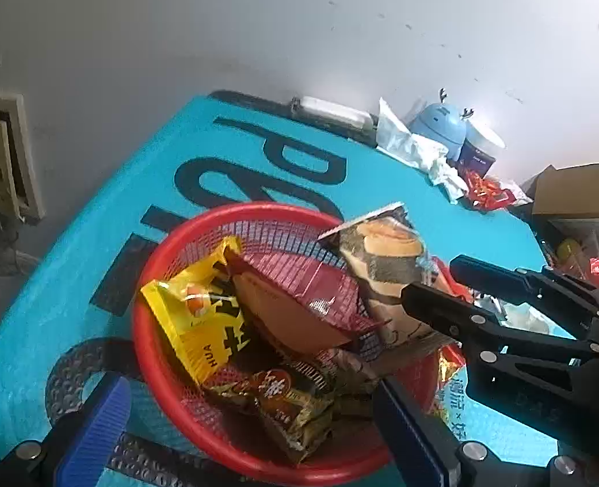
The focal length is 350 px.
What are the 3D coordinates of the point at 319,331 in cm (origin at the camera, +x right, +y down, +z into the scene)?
(1.1, 4.4, 17.7)

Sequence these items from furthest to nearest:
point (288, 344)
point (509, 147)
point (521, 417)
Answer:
point (509, 147)
point (288, 344)
point (521, 417)

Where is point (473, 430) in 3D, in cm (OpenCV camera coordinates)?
(14.8, 14.5, 23.4)

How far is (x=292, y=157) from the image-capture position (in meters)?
0.411

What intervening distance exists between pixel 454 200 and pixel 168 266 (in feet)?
1.382

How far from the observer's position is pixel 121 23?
1.506ft

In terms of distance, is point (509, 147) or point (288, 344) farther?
point (509, 147)

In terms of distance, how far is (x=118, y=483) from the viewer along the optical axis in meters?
0.135

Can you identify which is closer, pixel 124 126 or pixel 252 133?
pixel 252 133

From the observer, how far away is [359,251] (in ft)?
0.716

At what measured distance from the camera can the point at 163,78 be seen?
0.532 m

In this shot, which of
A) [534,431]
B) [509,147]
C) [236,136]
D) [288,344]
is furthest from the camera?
[509,147]

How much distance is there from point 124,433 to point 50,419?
0.044 m

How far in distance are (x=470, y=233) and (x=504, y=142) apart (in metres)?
0.254

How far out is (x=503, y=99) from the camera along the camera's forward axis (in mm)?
501

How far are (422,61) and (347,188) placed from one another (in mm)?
283

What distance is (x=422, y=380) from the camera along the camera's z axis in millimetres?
185

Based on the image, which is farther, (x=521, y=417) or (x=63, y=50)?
(x=63, y=50)

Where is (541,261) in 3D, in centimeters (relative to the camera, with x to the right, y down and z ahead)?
(38.4, 1.6, 46.3)

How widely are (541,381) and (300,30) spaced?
53.5cm

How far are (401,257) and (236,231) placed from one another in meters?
0.108

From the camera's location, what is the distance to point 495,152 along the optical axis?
0.508m

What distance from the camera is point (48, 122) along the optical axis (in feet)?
1.905
